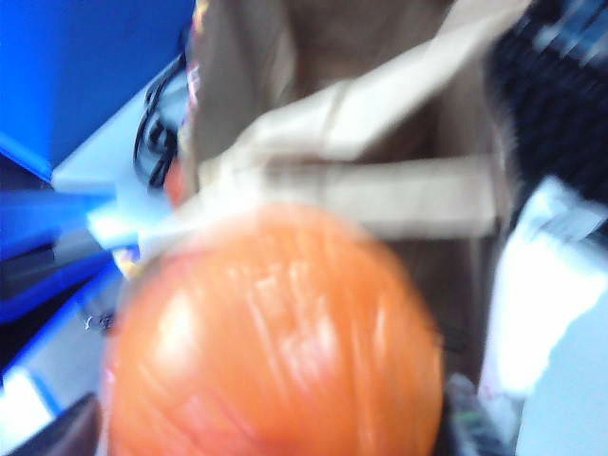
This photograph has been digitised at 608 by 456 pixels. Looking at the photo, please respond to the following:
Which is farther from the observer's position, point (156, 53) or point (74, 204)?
point (156, 53)

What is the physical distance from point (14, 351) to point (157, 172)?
327 millimetres

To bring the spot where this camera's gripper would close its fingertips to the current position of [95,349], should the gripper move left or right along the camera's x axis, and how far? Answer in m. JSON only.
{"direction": "left", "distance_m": 0.208}

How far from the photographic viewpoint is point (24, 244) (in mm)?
213

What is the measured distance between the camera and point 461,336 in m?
0.367

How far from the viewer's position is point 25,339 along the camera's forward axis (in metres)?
0.192

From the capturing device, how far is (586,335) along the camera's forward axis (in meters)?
0.350

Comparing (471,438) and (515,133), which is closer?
(471,438)

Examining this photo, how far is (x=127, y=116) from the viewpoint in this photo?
534mm

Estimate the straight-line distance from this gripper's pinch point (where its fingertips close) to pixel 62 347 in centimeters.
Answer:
43.9

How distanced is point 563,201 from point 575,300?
0.276 ft

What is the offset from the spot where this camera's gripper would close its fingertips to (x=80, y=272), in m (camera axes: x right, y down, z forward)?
(-0.094, -0.017, 0.099)

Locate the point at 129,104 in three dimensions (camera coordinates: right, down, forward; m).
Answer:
(-0.224, -0.153, 0.540)

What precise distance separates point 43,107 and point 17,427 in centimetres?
33.2

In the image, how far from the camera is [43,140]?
0.494 m

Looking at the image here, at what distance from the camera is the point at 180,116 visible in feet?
1.692

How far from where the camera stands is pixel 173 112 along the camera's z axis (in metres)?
0.520

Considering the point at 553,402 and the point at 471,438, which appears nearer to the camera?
the point at 471,438

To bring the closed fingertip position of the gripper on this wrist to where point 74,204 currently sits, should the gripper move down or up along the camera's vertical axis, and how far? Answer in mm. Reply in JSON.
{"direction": "up", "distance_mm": 48}

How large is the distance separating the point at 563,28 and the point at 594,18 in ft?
0.091

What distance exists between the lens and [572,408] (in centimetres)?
33.7

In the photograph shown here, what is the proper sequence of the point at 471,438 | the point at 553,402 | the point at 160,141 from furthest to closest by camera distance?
the point at 160,141 → the point at 553,402 → the point at 471,438

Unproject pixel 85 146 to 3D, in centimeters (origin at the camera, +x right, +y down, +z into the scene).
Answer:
(-27.4, -9.8, 53.1)

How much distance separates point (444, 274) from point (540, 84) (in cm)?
19.3

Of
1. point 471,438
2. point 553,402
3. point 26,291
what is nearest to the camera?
point 471,438

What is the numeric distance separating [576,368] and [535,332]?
39 mm

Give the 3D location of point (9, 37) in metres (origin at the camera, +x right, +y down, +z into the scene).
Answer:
(-0.282, -0.178, 0.405)
